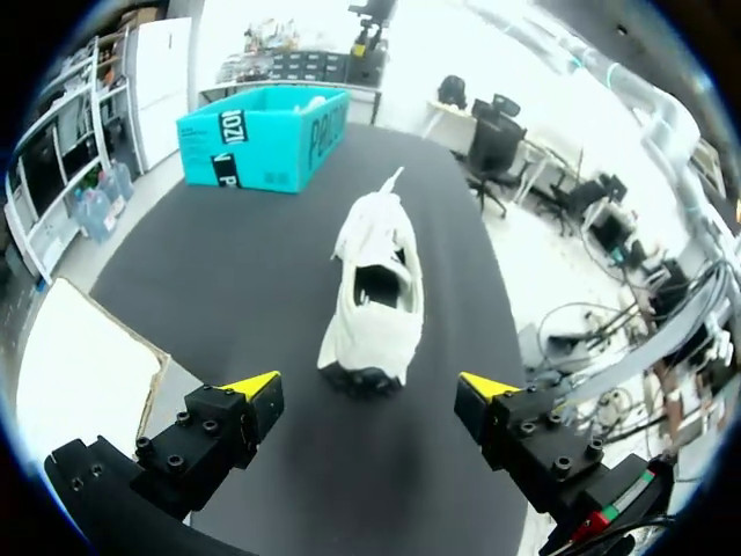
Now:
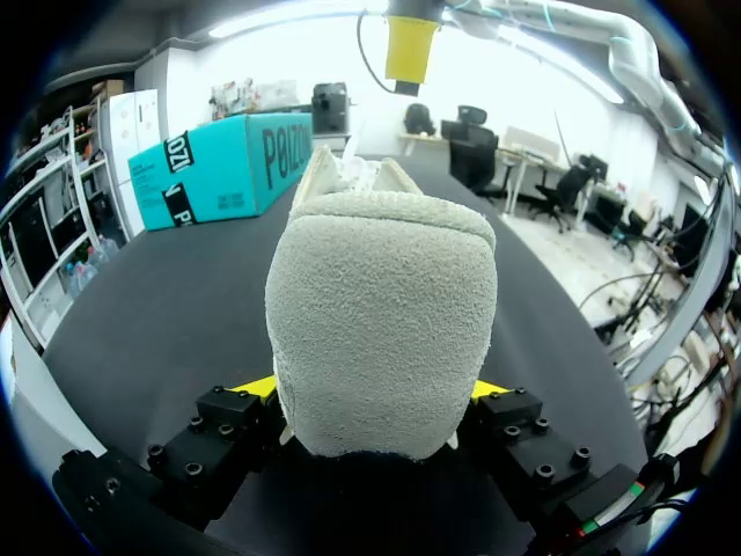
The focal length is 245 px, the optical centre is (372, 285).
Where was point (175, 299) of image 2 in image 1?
[238, 263]
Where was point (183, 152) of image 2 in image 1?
[238, 129]
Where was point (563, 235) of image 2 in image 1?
[562, 239]
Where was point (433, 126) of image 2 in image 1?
[465, 101]
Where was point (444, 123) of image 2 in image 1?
[477, 102]
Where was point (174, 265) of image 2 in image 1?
[228, 230]
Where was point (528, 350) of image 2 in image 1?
[462, 343]
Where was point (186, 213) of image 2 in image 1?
[232, 178]
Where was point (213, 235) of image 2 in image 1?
[260, 206]
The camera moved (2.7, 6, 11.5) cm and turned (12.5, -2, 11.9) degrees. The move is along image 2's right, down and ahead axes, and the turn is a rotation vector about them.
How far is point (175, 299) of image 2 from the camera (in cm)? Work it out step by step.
Match in image 1: (238, 263)
Lens distortion: too large to triangulate
Estimated depth ~ 18.5 cm
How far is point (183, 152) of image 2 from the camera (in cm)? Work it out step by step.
Match in image 1: (238, 129)
Lens distortion: too large to triangulate
Estimated depth ~ 24.5 cm
